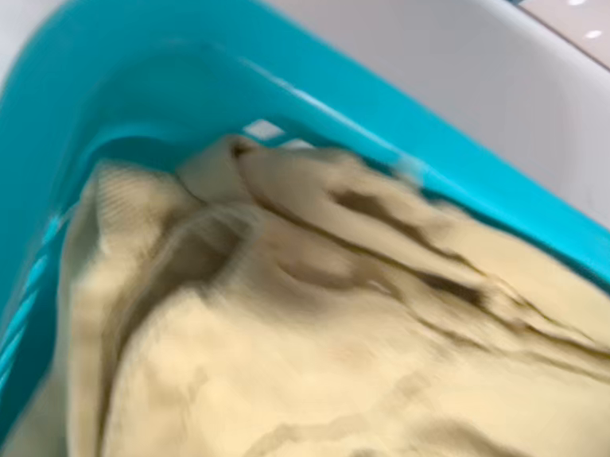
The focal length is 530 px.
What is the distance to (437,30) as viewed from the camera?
0.288m

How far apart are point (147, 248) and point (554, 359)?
130mm

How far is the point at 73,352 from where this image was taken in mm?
120

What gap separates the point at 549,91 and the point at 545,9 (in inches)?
1.83

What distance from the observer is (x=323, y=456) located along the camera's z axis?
178 mm

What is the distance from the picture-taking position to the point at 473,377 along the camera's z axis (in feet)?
0.570

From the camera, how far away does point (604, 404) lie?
0.649ft

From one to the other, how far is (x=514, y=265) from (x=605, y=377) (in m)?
0.054

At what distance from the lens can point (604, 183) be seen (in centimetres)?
38.5

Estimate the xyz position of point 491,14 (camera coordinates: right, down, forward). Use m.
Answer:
(0.099, -0.110, 0.312)

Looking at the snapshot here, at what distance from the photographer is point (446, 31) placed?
11.52 inches

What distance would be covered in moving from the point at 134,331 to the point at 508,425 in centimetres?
11.8

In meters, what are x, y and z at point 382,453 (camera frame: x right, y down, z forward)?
(0.022, 0.064, 0.170)

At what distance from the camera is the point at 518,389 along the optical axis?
176 mm

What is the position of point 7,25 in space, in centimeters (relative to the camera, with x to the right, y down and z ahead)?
(-10.0, -6.4, 16.4)

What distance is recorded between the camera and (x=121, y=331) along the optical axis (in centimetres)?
12.5
